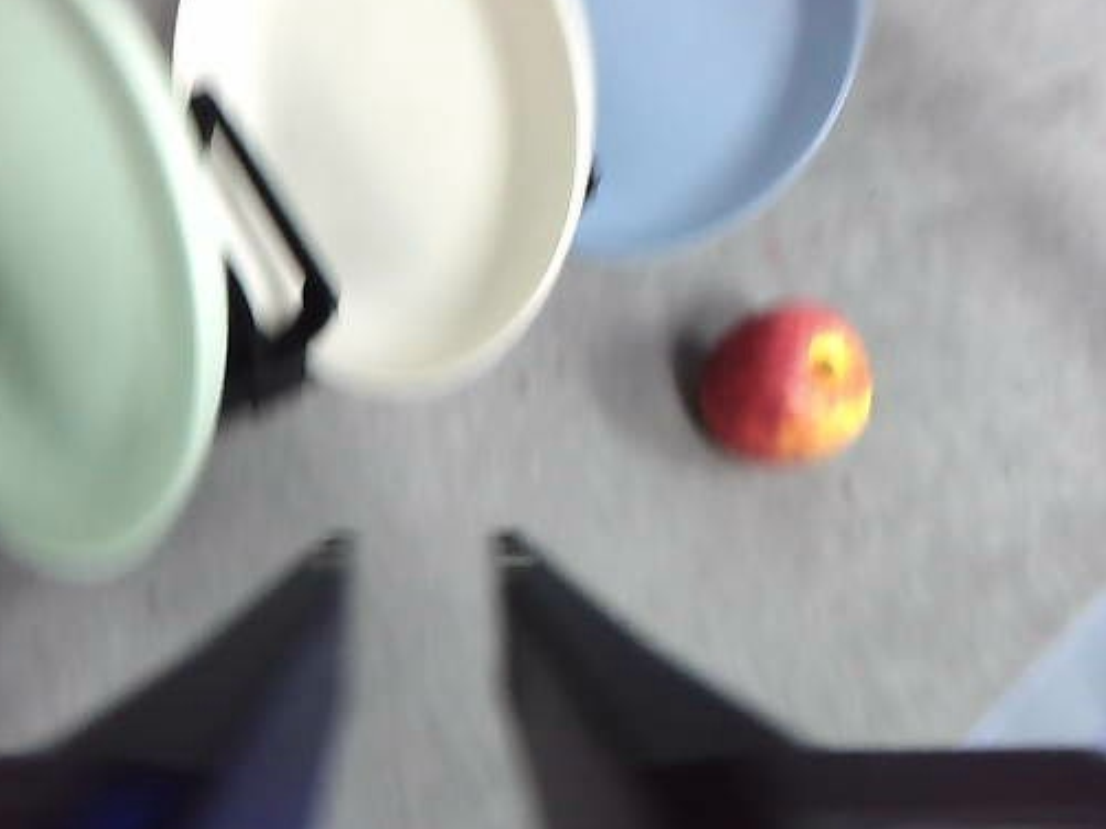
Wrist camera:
Estimate the width of the apple: is it above 3.7 cm? Answer yes or no.
Yes.

Considering only the vertical axis of the image, is the green plate seen at (23, 196) down or up from the apple?
up

The apple stays where it is. Does the green plate seen at (23, 196) need to be moved left or right to reach it?
right

